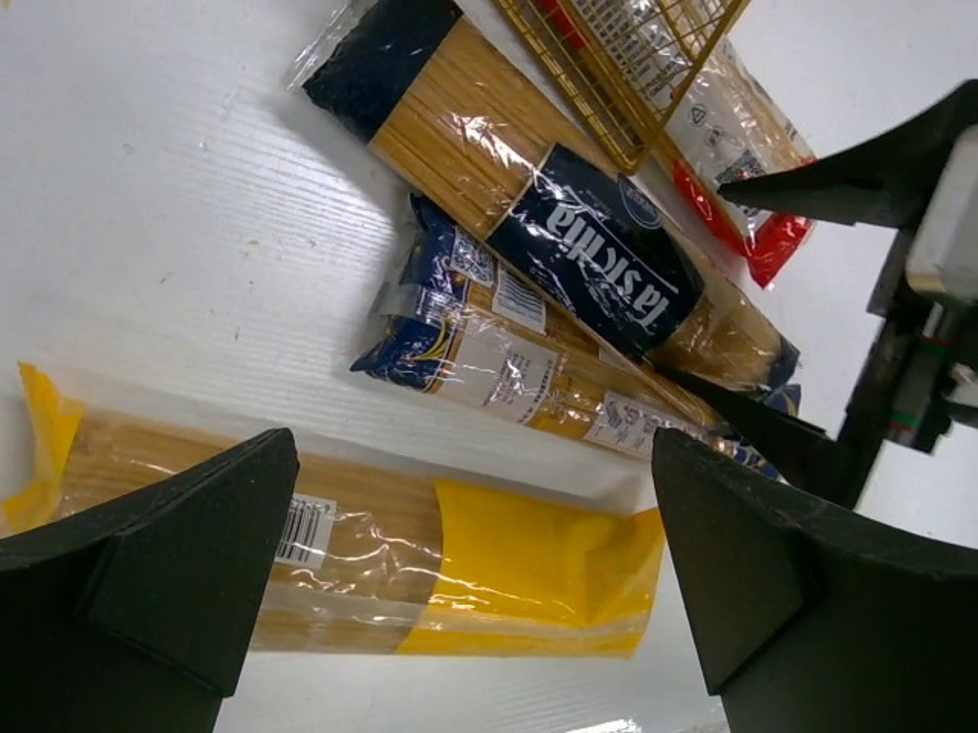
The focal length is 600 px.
In the gripper's forward direction, the gap from the tips to the dark blue label seen at (586,235) measures 13.0 cm.
The off-center distance of the dark blue label seen at (586,235) from the gripper centerline is 4.7 cm to the right.
